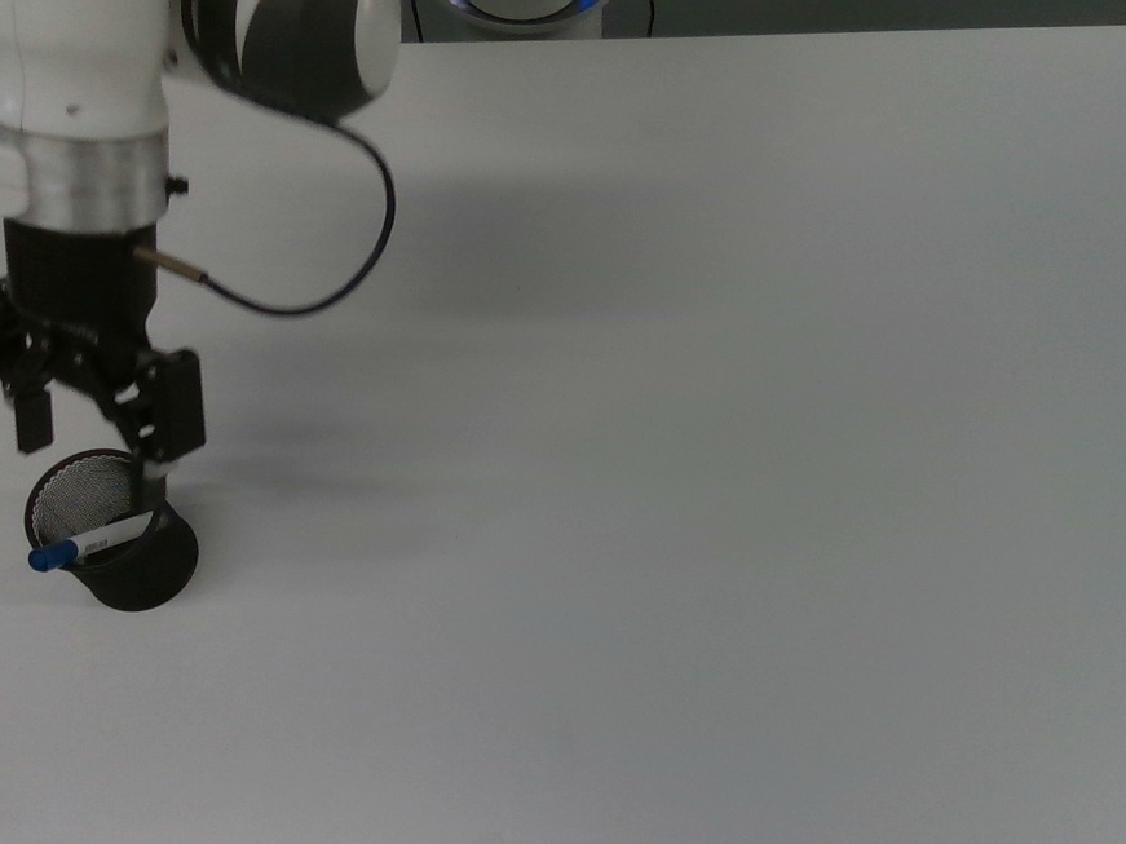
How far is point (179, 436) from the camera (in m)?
0.652
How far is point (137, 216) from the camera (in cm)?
59.3
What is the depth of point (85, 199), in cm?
57.1
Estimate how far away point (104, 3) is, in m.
0.530
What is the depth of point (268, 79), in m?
0.606
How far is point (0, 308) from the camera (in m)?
0.661
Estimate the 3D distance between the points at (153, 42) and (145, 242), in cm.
10.6
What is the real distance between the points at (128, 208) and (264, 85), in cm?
9.7
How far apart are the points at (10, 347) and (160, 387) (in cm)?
14.4
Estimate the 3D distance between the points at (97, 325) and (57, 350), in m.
0.052
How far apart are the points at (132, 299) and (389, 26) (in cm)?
20.2
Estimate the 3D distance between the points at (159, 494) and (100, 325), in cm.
11.1
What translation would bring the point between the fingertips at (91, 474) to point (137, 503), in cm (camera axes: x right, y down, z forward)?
3.9, 1.6, -2.6
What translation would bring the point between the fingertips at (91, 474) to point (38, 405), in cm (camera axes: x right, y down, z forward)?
-3.2, -4.2, -0.1
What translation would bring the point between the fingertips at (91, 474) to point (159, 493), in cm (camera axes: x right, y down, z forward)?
5.0, 1.0, -2.1
